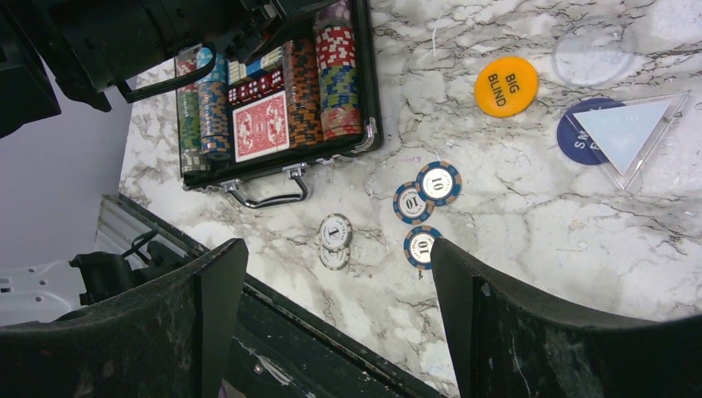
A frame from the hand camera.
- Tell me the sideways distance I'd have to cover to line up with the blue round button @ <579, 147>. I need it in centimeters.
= right: 17.2
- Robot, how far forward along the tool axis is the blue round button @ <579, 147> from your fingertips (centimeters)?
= 11.8
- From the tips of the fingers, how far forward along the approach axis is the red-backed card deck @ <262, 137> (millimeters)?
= 239
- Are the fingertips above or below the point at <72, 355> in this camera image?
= above
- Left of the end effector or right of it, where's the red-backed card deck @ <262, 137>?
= left
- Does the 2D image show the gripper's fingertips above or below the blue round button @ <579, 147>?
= below
